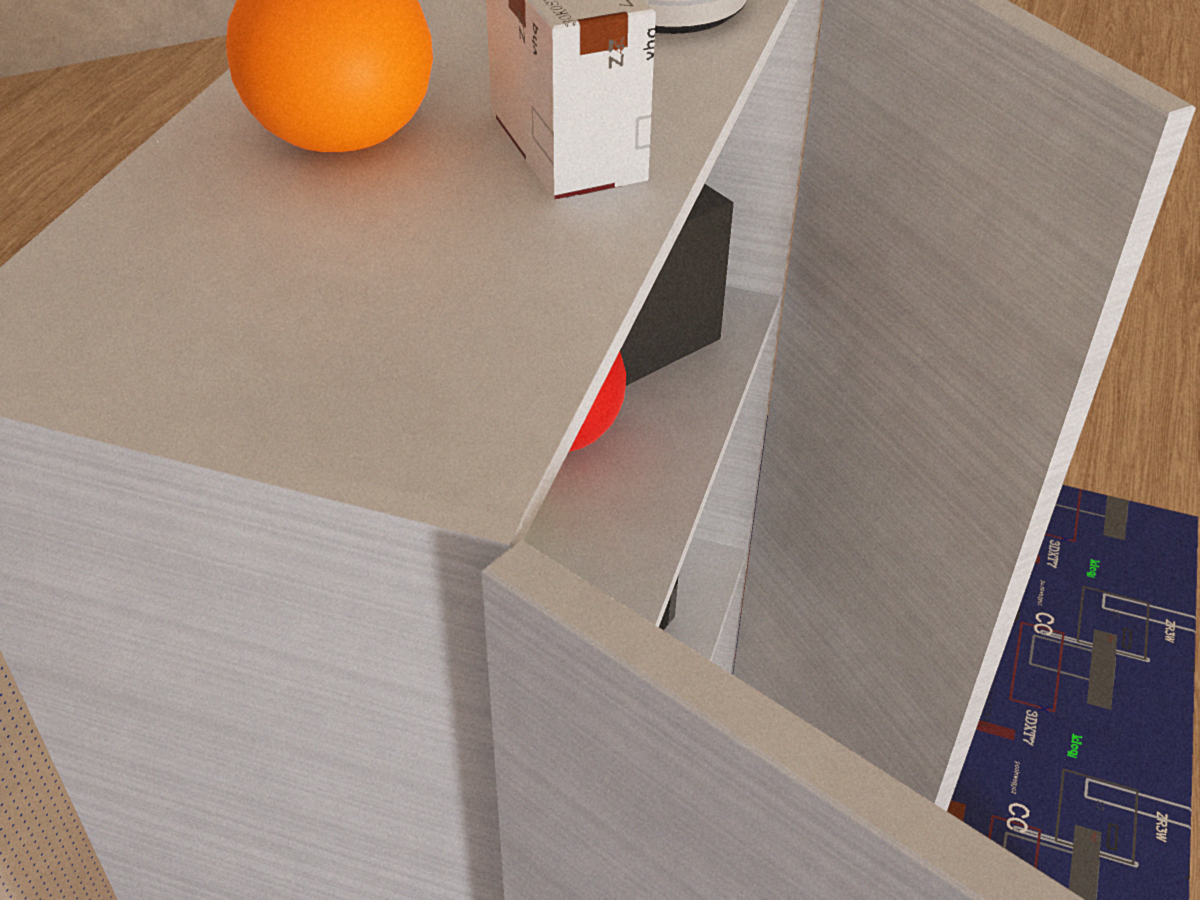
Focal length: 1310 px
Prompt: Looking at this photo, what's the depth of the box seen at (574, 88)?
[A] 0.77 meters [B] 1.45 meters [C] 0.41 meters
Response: C

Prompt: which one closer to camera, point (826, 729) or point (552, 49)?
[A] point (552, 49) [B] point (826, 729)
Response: A

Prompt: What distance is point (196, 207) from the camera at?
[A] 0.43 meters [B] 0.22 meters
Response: A

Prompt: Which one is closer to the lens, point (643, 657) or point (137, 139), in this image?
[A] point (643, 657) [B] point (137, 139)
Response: A

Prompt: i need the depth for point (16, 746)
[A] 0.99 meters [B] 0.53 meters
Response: A

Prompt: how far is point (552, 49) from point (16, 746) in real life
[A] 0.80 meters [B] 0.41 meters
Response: A

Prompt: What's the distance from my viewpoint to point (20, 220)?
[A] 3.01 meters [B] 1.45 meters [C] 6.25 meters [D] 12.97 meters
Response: A

